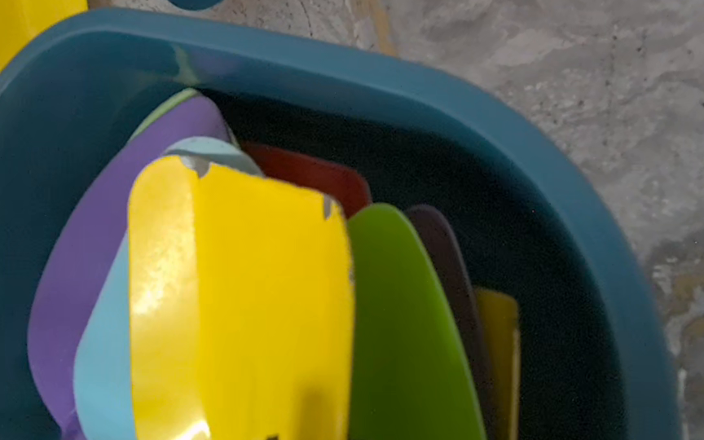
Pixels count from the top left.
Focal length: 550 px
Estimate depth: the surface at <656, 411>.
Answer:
73 millimeters
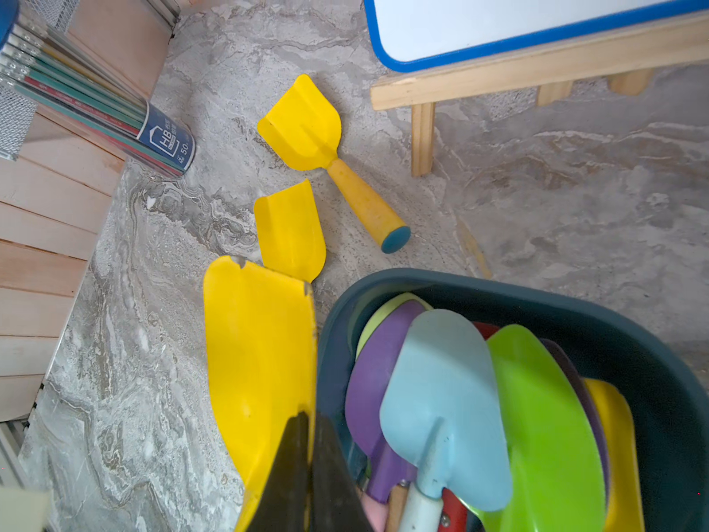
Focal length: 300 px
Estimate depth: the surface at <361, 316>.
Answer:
205 millimeters
